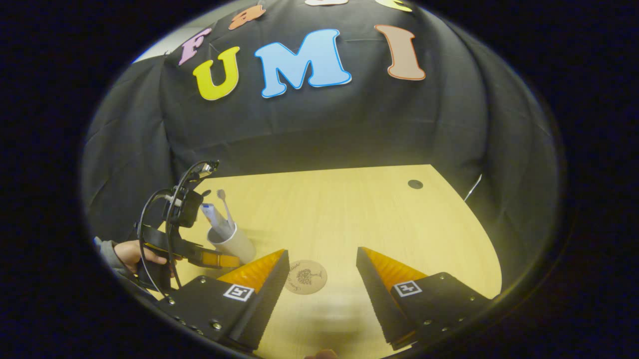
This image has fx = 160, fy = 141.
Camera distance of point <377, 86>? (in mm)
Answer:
419
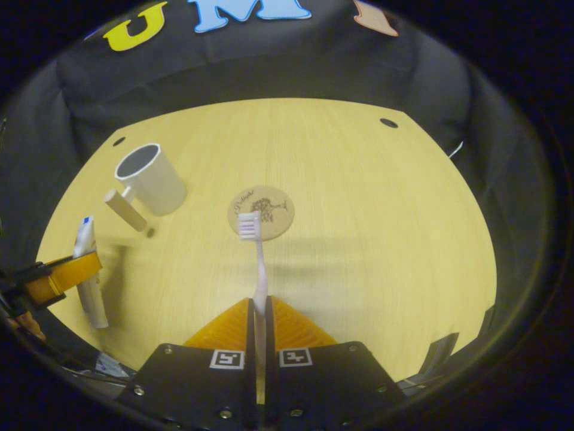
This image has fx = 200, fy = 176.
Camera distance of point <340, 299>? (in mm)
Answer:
192
